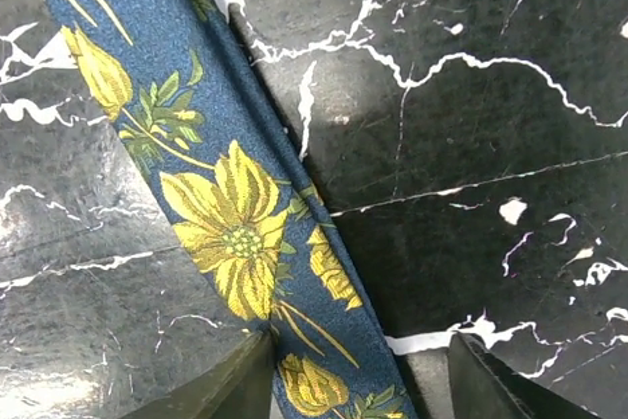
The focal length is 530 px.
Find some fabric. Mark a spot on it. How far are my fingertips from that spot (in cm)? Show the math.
Where the fingertips would meet: pixel (360, 344), depth ≈ 14.9 cm
Fabric: pixel (163, 62), depth ≈ 11.9 cm
Ahead = object depth - fingertip depth = 11.9 - 14.9 = -3.0 cm
Right of the fingertips ≈ -4.4 cm
Down from the fingertips ≈ -6.8 cm
Total distance = sqrt(ahead^2 + right^2 + down^2) = sqrt((-3.0)^2 + (-4.4)^2 + (-6.8)^2) = 8.6 cm
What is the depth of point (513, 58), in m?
0.123
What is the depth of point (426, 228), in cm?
13.9
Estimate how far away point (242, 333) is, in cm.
15.4
